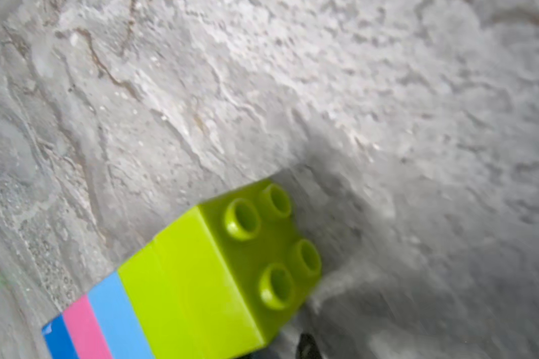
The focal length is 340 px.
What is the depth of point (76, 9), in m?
0.131
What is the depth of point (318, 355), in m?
0.084
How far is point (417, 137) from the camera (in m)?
0.077
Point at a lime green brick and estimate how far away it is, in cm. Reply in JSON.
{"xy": [238, 261], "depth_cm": 7.1}
